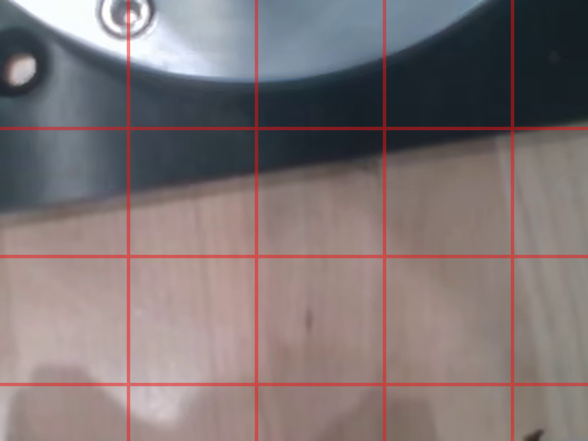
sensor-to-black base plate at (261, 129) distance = 6.1 in
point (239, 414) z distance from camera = 6.7 in
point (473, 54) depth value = 6.0 in
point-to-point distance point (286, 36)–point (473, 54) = 1.1 in
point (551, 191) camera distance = 6.6 in
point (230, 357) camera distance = 6.7 in
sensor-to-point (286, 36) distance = 6.0 in
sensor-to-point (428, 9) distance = 6.0 in
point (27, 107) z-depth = 6.7 in
